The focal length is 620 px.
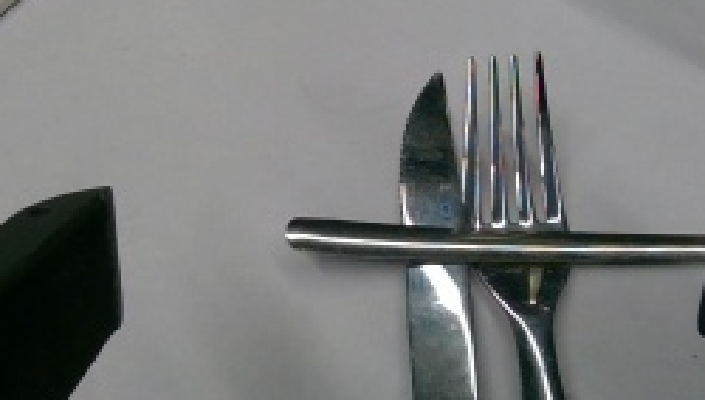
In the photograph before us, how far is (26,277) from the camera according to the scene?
0.219 ft

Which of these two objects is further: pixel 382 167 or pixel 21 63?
pixel 21 63

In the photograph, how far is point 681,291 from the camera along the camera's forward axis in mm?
135

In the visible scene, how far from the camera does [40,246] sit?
0.070 m

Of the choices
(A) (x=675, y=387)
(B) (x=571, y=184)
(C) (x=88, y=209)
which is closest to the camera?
(C) (x=88, y=209)

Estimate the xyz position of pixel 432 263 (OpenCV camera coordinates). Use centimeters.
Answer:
(1.8, 1.4, 14.1)

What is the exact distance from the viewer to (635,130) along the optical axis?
161 millimetres

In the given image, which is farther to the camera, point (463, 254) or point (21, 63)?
point (21, 63)

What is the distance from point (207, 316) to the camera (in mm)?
143

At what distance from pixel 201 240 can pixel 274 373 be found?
0.040m

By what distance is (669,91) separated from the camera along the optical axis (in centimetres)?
16.7

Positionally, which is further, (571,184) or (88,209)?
(571,184)

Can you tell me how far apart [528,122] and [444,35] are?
44 mm

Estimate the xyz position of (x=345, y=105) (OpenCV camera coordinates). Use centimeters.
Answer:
(-0.2, -2.7, 17.6)

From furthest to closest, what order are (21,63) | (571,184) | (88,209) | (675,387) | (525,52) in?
(21,63)
(525,52)
(571,184)
(675,387)
(88,209)

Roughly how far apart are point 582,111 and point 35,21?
0.191m

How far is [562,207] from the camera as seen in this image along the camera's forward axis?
0.485 feet

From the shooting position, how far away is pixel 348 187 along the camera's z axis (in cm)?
16.0

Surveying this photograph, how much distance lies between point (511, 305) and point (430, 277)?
19mm

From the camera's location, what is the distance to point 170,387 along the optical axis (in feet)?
0.442

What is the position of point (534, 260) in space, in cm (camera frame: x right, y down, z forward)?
(4.1, 1.3, 13.9)

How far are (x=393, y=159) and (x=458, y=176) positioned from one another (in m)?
0.018

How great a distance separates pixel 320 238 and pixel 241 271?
0.87 inches
